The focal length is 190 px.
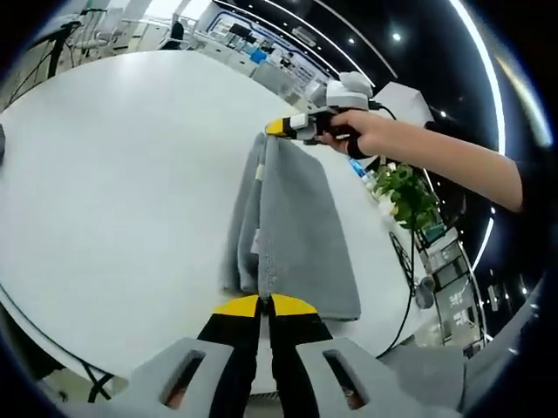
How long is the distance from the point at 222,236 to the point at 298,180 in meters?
0.17

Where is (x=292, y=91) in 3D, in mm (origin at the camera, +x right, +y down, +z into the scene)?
(282, -1730, 2215)

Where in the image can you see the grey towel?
[292,231]

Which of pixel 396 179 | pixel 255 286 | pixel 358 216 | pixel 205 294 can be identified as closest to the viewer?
pixel 205 294

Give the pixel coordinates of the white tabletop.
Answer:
[114, 173]

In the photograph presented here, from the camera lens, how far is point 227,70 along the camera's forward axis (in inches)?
26.22

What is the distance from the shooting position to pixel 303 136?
10.70 inches

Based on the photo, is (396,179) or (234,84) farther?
(396,179)

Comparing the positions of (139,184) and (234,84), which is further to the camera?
(234,84)

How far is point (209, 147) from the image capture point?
24.1cm

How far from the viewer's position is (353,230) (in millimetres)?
407

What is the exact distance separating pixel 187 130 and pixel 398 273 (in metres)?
0.70

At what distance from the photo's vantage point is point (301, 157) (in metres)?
0.36

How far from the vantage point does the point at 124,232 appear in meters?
0.11

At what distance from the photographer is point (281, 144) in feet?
1.08

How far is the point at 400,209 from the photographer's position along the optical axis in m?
0.67

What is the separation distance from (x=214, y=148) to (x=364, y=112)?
0.719 feet

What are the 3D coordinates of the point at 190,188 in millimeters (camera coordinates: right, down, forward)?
(-86, -25, 181)

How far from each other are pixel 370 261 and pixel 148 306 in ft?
1.38
